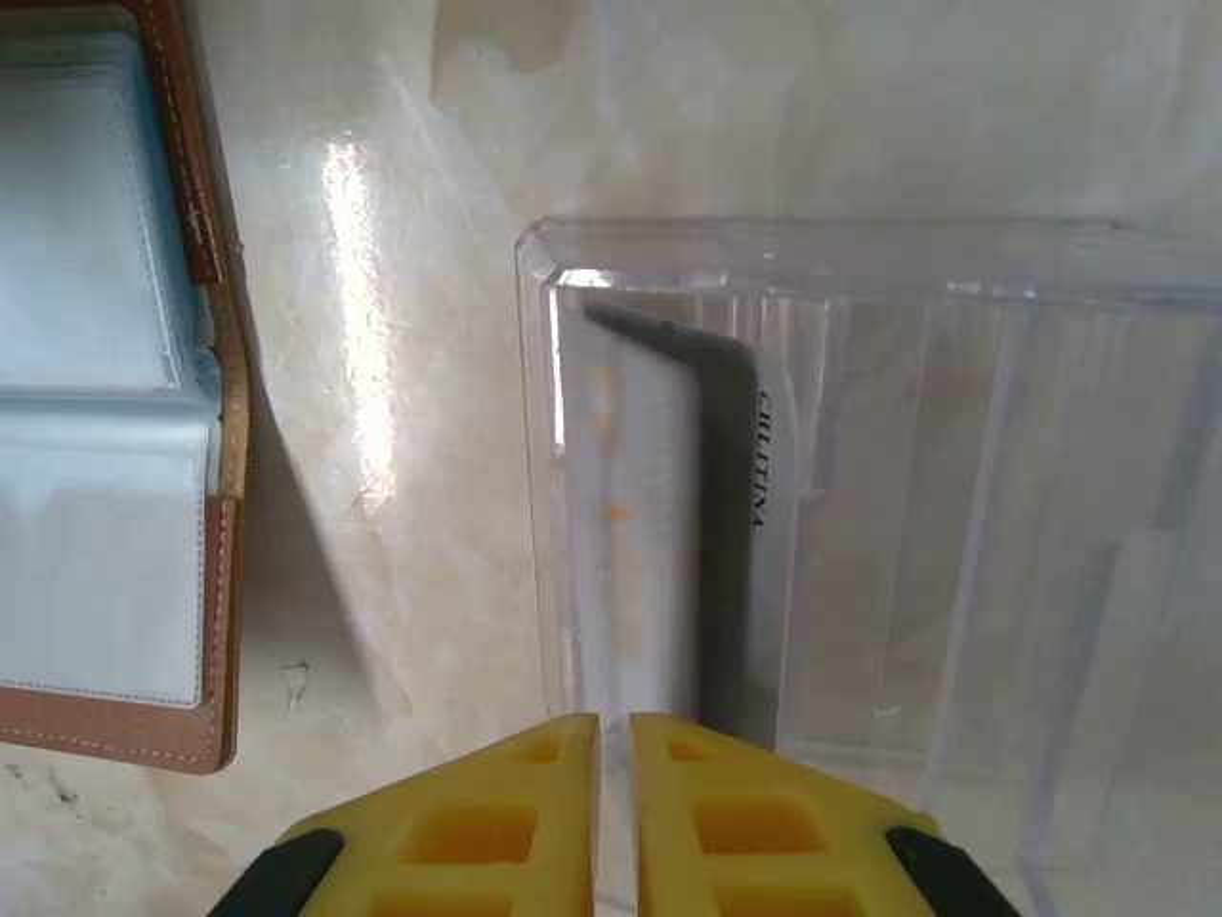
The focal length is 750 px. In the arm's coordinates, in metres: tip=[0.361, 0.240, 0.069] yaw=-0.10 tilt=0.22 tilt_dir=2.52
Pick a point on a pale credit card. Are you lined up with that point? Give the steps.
Pale credit card: pixel (650, 518)
Going straight down, the gripper lands at: (637, 672)
Offset right in the picture ~ 0.002 m
Offset up in the picture ~ 0.023 m
Picture right, in the arm's axes = (cos(yaw), sin(yaw)) = (cos(-0.10), sin(-0.10)) = (0.995, -0.100)
Picture up, in the arm's axes = (-sin(yaw), cos(yaw)) = (0.100, 0.995)
Move = offset right * picture right + offset up * picture up = 0.002 * (0.995, -0.100) + 0.023 * (0.100, 0.995) = (0.004, 0.023) m
Goal = tip + move = (0.361, 0.240) + (0.004, 0.023) = (0.365, 0.263) m
Length of the move = sqrt(0.004**2 + 0.023**2) = 0.023 m
Lined up (within 0.02 m)? 0.023 >= 0.02, so no
